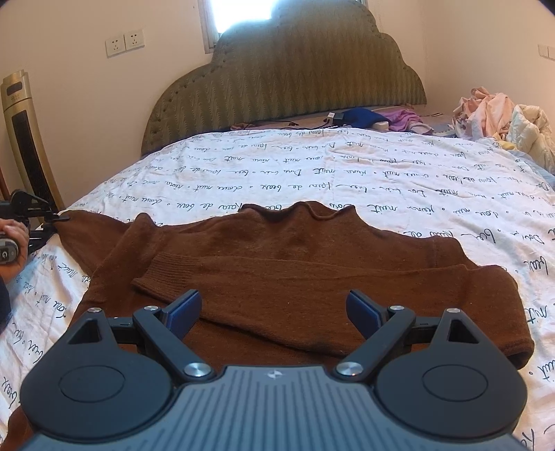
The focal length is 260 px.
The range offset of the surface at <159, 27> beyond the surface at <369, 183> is 36.6 centimeters.
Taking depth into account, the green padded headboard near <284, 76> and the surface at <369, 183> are 98.8 centimeters apart.
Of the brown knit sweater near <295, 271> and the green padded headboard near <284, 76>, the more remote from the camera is the green padded headboard.
